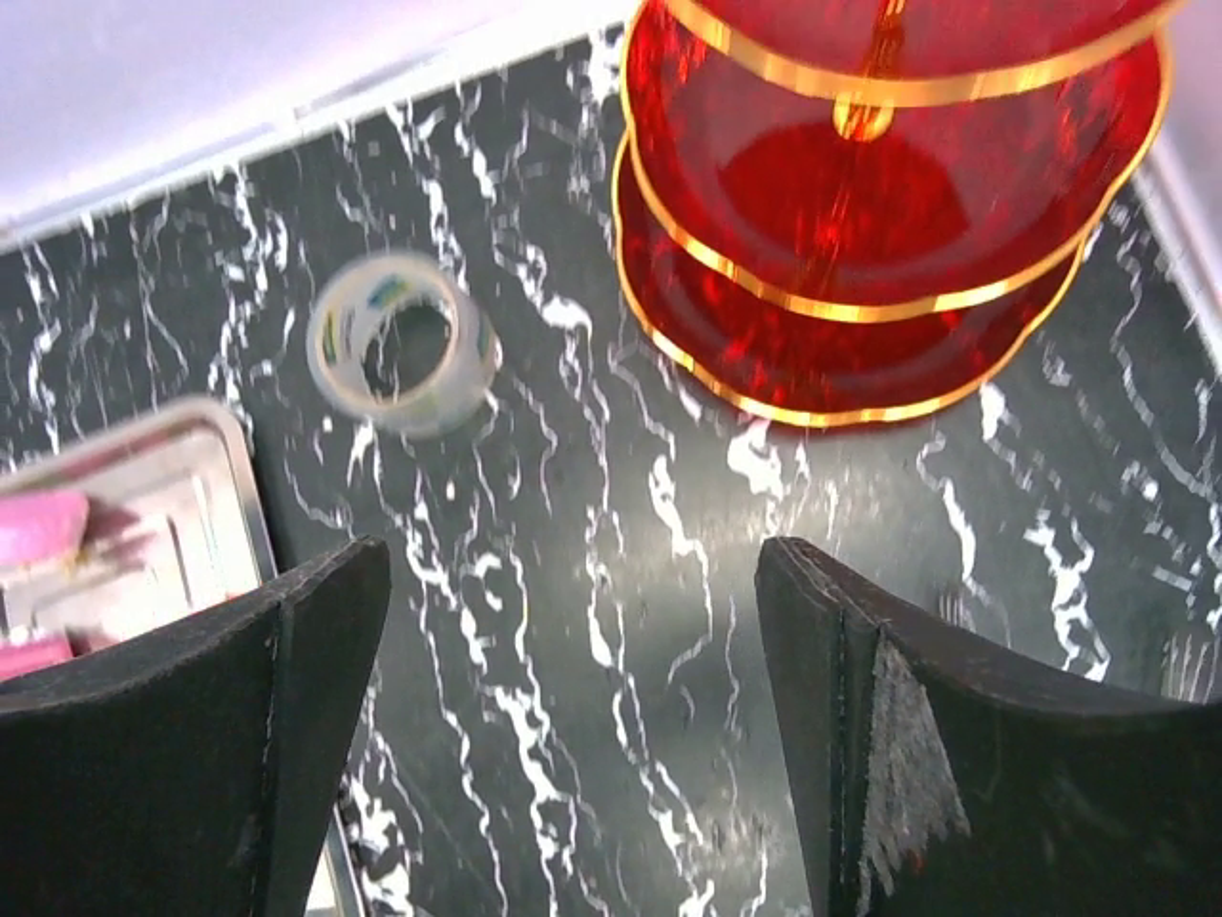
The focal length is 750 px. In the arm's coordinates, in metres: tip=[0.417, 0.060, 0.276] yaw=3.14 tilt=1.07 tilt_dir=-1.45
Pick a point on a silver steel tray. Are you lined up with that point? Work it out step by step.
Silver steel tray: at (176, 539)
Where the gripper would land if it went straight down: (689, 583)
Error right in the image ≈ -0.313 m
Error up in the image ≈ 0.029 m
Image right, in the arm's axes = (cos(yaw), sin(yaw)) = (cos(3.14), sin(3.14)) = (-1.000, 0.002)
Image up, in the arm's axes = (-sin(yaw), cos(yaw)) = (-0.002, -1.000)
Move = error right × image right + error up × image up = -0.313 × (-1.000, 0.002) + 0.029 × (-0.002, -1.000) = (0.313, -0.030) m
Goal = tip + move = (0.417, 0.060) + (0.313, -0.030) = (0.730, 0.030) m
Length of the move = √(0.313² + (-0.030)²) = 0.314 m
Lined up (within 0.02 m)? 0.314 ≥ 0.02, so no
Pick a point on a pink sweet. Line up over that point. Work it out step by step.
Pink sweet: at (41, 520)
Where the gripper would land if it went straight down: (689, 583)
Error right in the image ≈ -0.369 m
Error up in the image ≈ 0.037 m
Image right, in the arm's axes = (cos(yaw), sin(yaw)) = (cos(3.14), sin(3.14)) = (-1.000, 0.002)
Image up, in the arm's axes = (-sin(yaw), cos(yaw)) = (-0.002, -1.000)
Move = error right × image right + error up × image up = -0.369 × (-1.000, 0.002) + 0.037 × (-0.002, -1.000) = (0.369, -0.038) m
Goal = tip + move = (0.417, 0.060) + (0.369, -0.038) = (0.786, 0.022) m
Length of the move = √(0.369² + (-0.038)²) = 0.371 m
Already lined up (within 0.02 m)? 0.371 ≥ 0.02, so no
